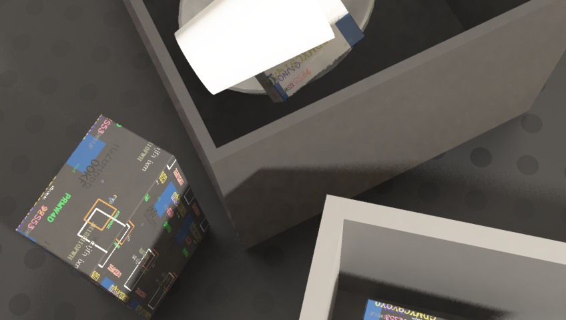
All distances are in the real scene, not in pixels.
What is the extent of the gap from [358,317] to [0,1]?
0.495 meters

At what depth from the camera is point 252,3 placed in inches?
19.98

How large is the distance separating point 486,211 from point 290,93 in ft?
0.740

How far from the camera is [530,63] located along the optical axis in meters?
0.593

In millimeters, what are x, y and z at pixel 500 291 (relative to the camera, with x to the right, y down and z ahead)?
(155, 94, 531)

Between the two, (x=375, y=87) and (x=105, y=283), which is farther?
(x=105, y=283)

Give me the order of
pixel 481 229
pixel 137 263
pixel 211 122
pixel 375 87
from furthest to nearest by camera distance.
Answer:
pixel 211 122
pixel 137 263
pixel 375 87
pixel 481 229

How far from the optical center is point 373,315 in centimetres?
50.2

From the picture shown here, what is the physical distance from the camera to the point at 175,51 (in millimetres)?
751

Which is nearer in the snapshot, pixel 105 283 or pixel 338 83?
pixel 105 283

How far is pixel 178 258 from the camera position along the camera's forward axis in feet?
2.116

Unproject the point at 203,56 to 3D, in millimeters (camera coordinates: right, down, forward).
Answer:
(-55, -72, 516)

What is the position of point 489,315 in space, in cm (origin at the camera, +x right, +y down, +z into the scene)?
(16.9, 12.7, 61.1)

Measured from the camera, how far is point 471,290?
0.547 metres

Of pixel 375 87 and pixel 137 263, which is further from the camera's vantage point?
pixel 137 263

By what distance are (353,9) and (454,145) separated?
0.517 feet

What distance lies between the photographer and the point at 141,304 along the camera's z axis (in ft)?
2.016

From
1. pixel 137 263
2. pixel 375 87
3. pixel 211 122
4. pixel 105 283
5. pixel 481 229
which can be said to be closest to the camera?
pixel 481 229

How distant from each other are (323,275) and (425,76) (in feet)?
0.530

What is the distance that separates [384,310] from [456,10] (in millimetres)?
361

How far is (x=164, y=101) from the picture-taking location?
0.735 m

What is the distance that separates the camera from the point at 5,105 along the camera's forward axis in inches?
29.23

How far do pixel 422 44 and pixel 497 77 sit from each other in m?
0.166
